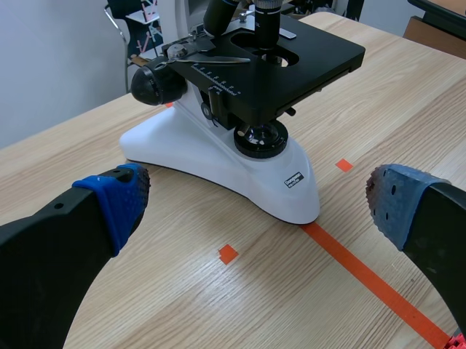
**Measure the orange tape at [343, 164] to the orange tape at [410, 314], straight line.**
205 mm

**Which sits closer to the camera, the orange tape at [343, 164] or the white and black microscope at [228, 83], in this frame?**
the white and black microscope

